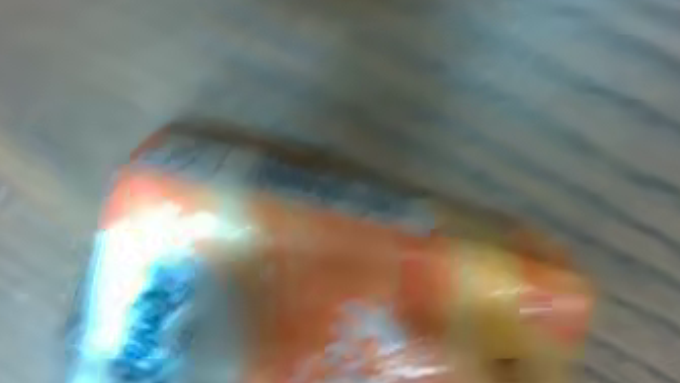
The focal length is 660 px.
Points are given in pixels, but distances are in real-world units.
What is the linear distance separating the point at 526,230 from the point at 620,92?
0.03m

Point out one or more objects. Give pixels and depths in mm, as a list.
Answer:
- orange packet [325,357]: 101 mm

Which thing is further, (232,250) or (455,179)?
(455,179)

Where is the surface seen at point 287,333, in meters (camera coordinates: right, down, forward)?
(-0.008, 0.022, 0.100)

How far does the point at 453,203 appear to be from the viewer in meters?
0.12

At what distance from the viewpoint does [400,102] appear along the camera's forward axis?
0.12 metres

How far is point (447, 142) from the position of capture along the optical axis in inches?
4.63

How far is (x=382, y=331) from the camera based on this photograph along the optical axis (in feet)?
0.33

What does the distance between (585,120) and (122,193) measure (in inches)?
3.09

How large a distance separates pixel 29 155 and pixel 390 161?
68 mm

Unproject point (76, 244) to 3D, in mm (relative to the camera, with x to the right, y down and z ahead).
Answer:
(-51, 10, 126)

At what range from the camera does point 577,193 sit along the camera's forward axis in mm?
119

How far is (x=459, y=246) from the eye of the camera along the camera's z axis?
0.334 ft

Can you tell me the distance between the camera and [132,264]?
10.0 centimetres

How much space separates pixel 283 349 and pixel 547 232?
2.09 inches

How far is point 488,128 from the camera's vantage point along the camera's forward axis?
11.7 cm
